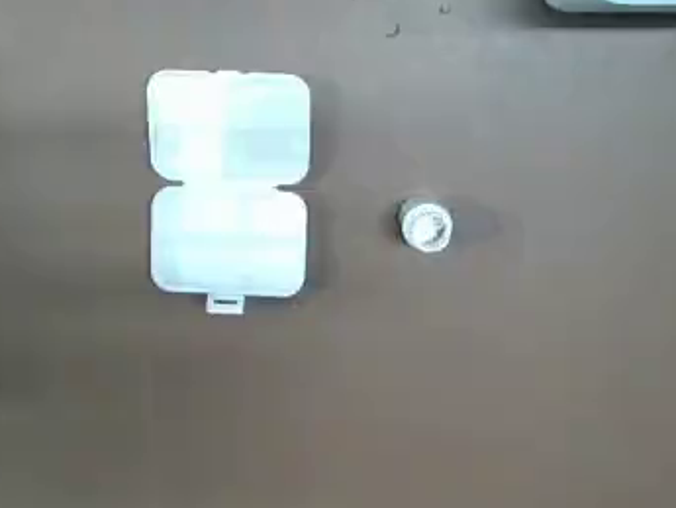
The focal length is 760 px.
the spot at column 435, row 144 z-depth ... 54.1 cm
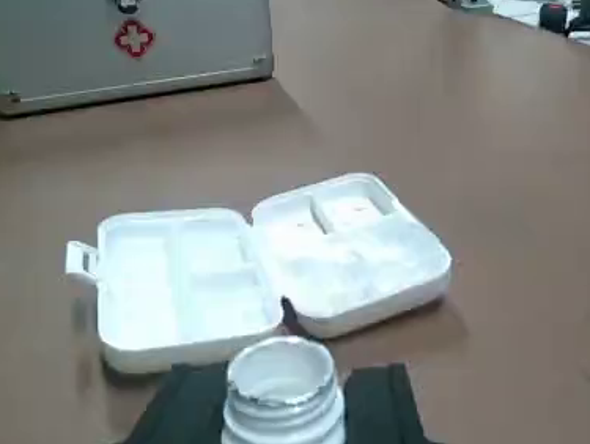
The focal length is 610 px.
the spot at column 263, row 247 z-depth ... 30.6 cm
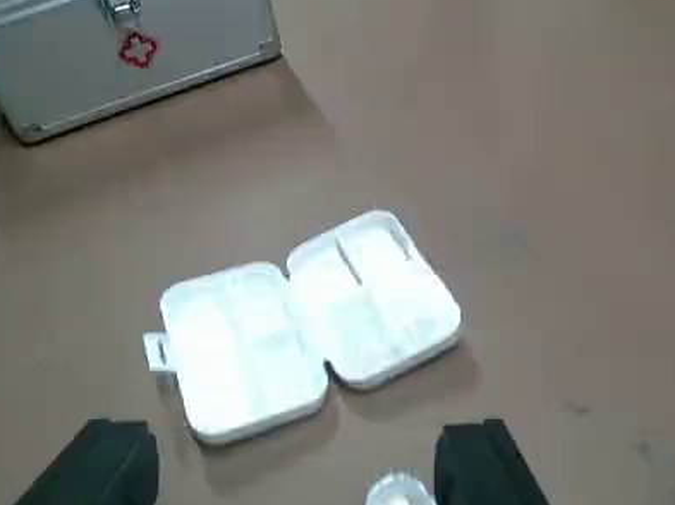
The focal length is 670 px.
the spot at column 79, row 251 z-depth ... 47.6 cm
